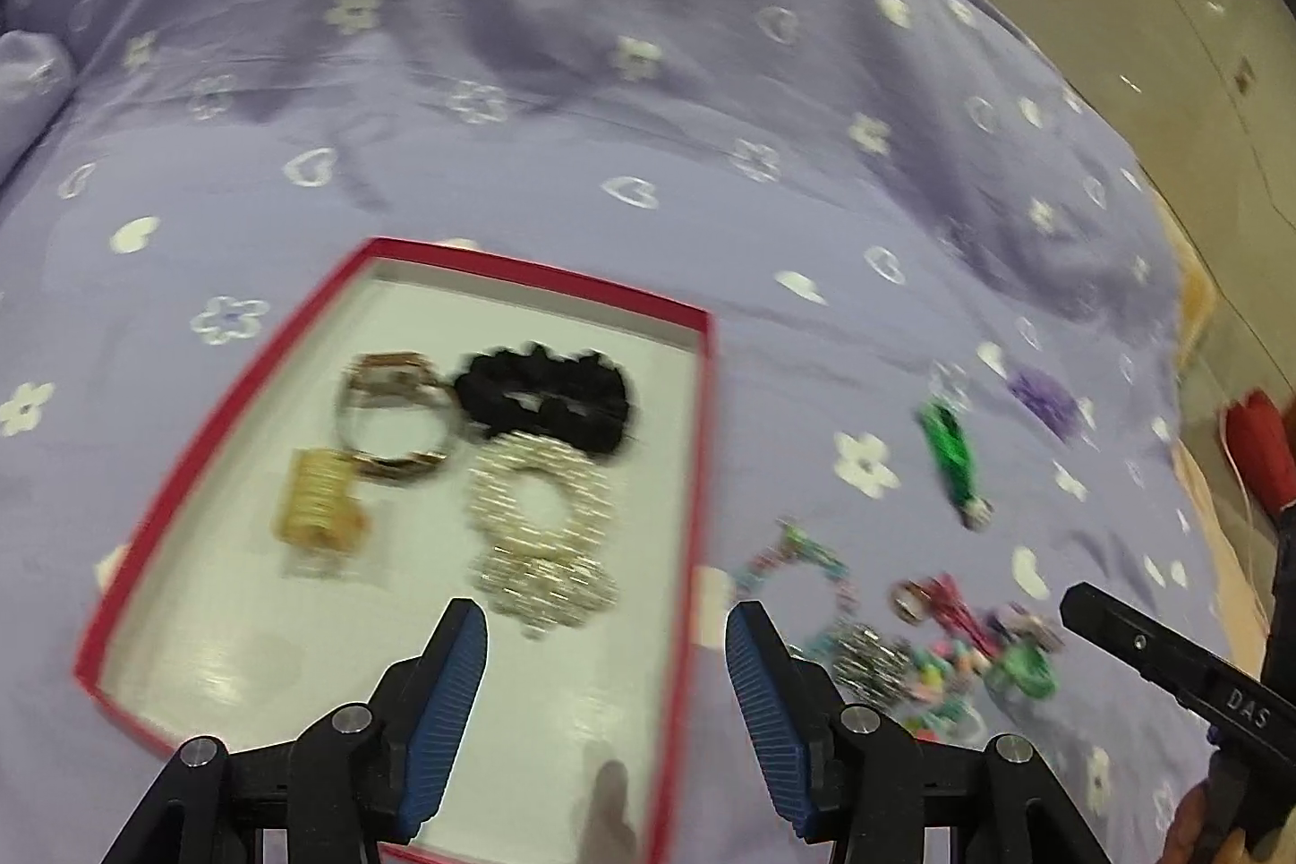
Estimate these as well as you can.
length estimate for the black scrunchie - 83 mm
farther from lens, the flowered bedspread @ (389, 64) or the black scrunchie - the flowered bedspread
